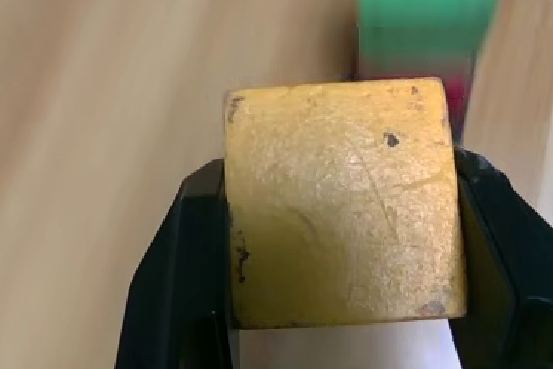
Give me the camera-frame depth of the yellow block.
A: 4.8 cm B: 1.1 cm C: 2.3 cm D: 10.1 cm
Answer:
D
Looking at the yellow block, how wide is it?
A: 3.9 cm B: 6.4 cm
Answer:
A
